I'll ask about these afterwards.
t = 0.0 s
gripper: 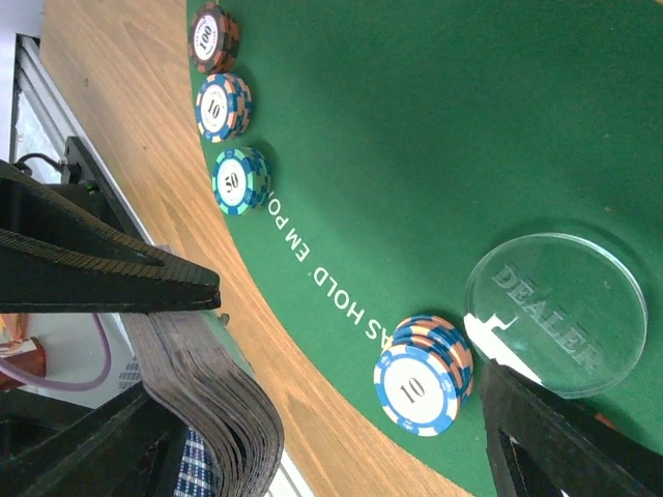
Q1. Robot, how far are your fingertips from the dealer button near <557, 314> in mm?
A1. 97 millimeters

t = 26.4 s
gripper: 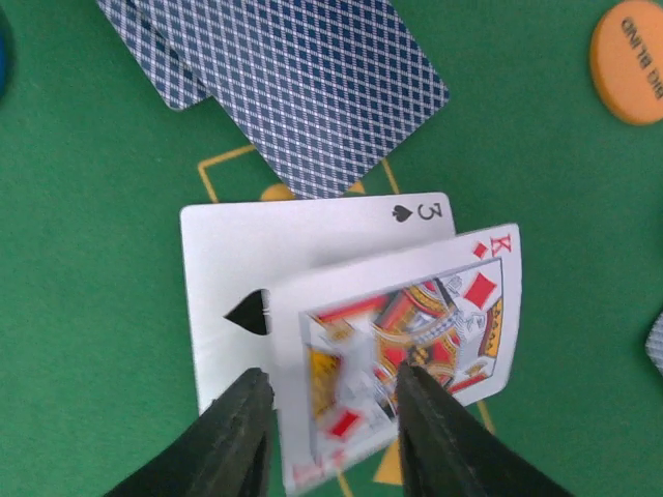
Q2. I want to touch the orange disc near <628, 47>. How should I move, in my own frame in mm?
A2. right by 116 millimeters, up by 74 millimeters, forward by 106 millimeters

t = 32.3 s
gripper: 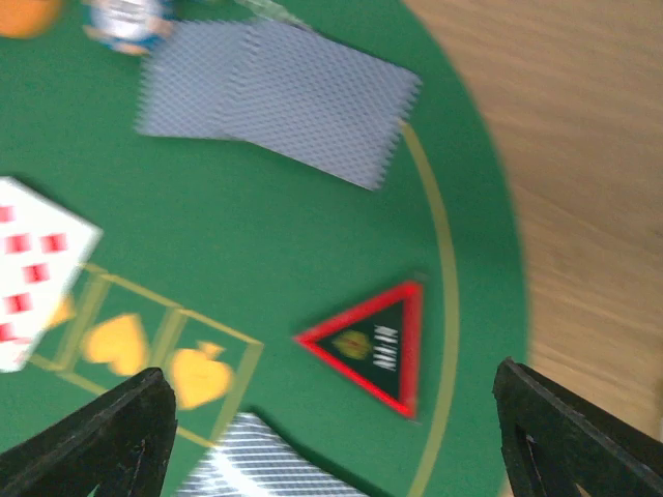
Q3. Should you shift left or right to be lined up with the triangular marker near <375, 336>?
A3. right

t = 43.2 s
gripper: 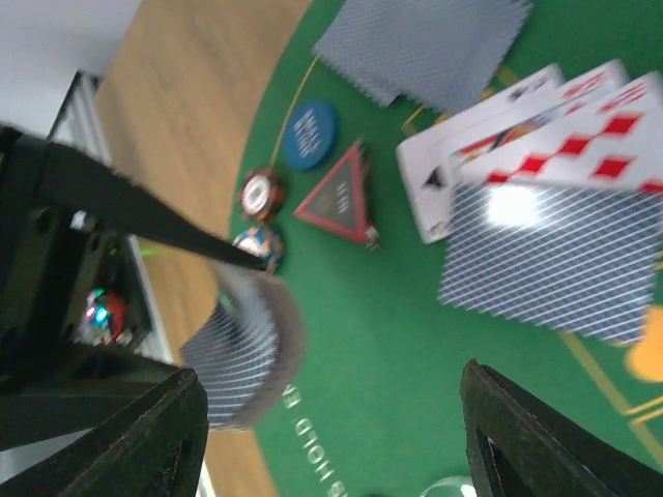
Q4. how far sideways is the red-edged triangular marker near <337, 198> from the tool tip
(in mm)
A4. right by 2 millimeters

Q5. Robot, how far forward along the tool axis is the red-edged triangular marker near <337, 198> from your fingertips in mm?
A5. 169 millimeters

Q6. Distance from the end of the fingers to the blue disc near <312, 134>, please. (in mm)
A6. 214 millimeters

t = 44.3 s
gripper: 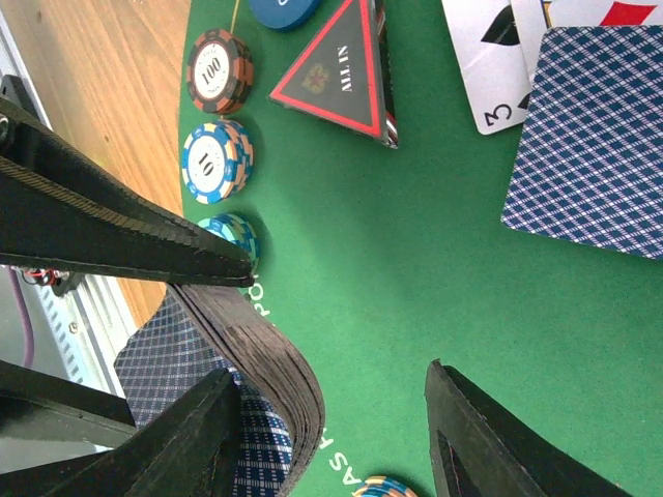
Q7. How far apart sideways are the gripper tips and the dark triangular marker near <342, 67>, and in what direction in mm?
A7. right by 3 millimeters

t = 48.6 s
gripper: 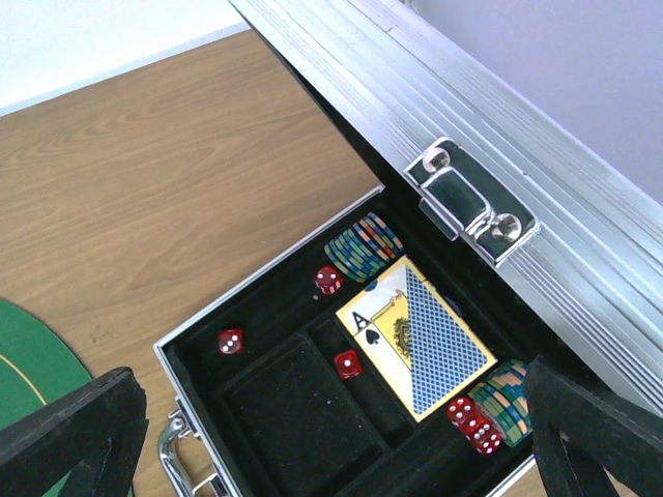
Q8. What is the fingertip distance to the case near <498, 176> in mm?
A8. 61 millimeters

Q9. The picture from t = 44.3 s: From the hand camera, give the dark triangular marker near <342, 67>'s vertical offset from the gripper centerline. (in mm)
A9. up by 66 millimeters

